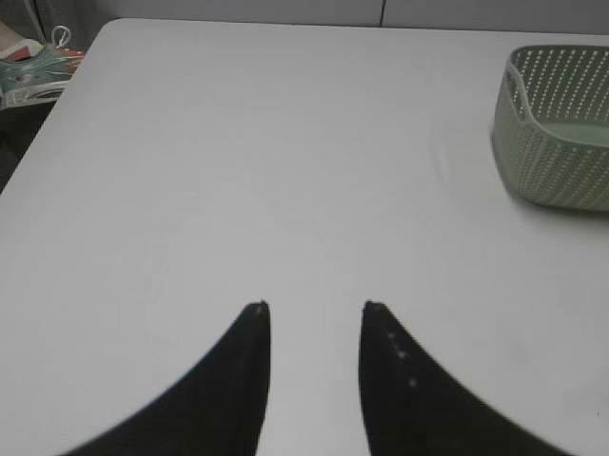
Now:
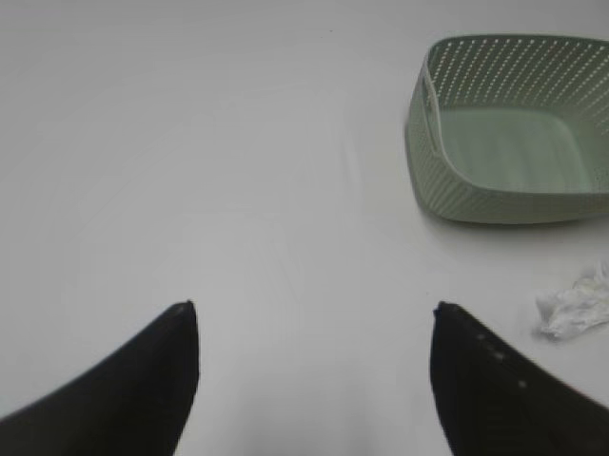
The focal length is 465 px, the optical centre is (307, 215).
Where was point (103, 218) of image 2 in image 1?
[228, 182]
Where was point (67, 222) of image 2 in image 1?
[200, 182]
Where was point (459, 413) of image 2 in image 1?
on the gripper
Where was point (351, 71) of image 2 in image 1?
[441, 100]
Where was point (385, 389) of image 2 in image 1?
[482, 337]
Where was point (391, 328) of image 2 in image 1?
[485, 287]
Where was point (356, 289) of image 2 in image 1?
[449, 253]
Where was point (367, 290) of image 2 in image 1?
[460, 255]
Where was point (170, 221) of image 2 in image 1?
[282, 188]
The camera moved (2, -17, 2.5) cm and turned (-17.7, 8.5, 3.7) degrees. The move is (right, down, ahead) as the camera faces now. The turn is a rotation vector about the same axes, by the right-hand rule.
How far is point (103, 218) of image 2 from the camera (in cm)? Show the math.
Same point in image 1: (228, 182)
Lens distortion: small
Corrected for the turn = (228, 182) rotated by (17.7, -8.5, -3.7) degrees = (138, 33)
Disparity in y = 33 - 218 = -185 px
Pixels from centre = 33 - 215 = -182 px
Depth = (focal length * move down - pixels from centre * move ahead) / disparity = (465 * (-17) - (-182) * 2.5) / (-185) = (-7905 - (-455)) / (-185) = -7450 / (-185) = 40.3 cm
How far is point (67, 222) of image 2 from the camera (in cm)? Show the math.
Same point in image 1: (200, 182)
Lens distortion: small
Corrected for the turn = (200, 182) rotated by (17.7, -8.5, -3.7) degrees = (105, 34)
Disparity in y = 34 - 222 = -188 px
Pixels from centre = 34 - 215 = -181 px
Depth = (focal length * move down - pixels from centre * move ahead) / disparity = (465 * (-17) - (-181) * 2.5) / (-188) = (-7905 - (-452.5)) / (-188) = -7452.5 / (-188) = 39.6 cm
